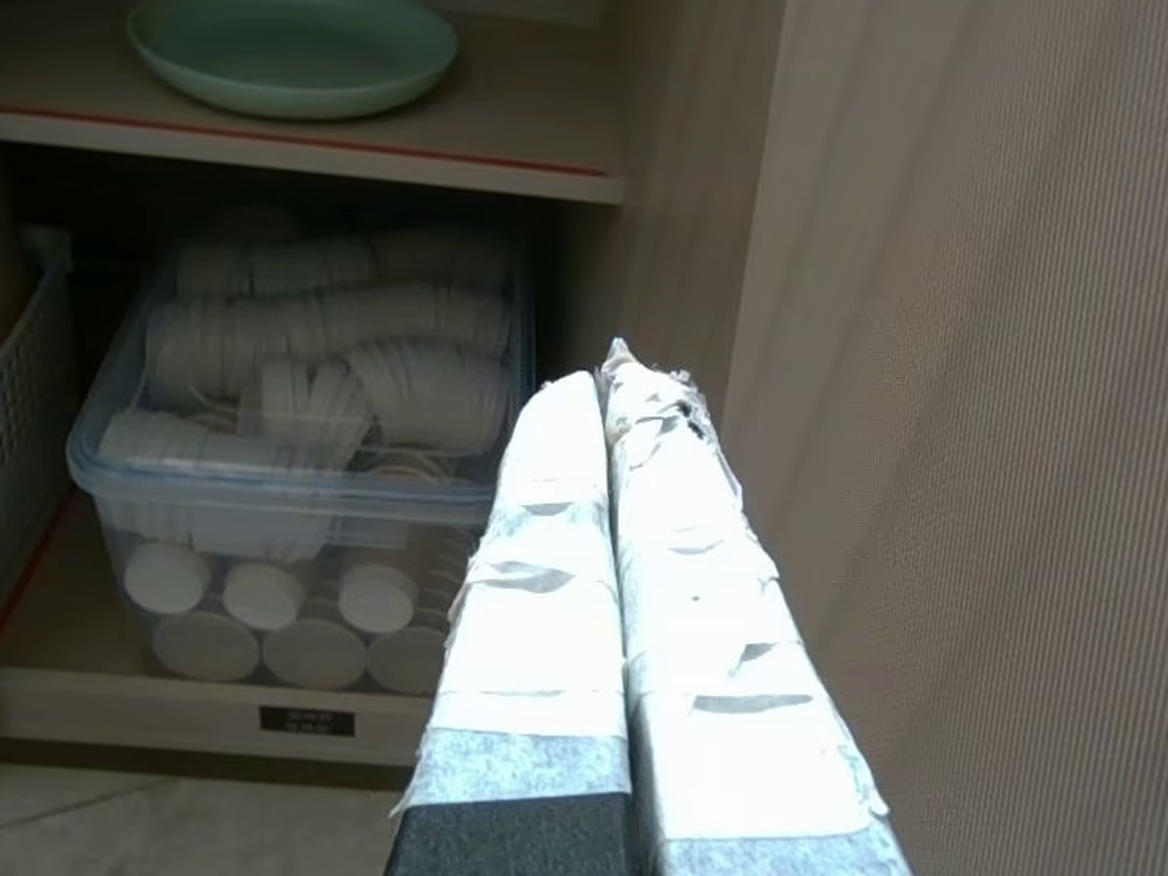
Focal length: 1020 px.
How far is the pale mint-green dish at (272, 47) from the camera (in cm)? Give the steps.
True size ≈ 19.7 cm
Endpoints: (130, 41), (457, 57)
Apparent size = √((457 - 130)² + (57 - 41)²) = 327 px
Distance = focal length × true size / apparent size = 1020 × 19.7 / 327 = 61.4 cm
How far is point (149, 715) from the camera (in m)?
0.76
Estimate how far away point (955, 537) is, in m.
0.22
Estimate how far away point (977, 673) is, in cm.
21.2
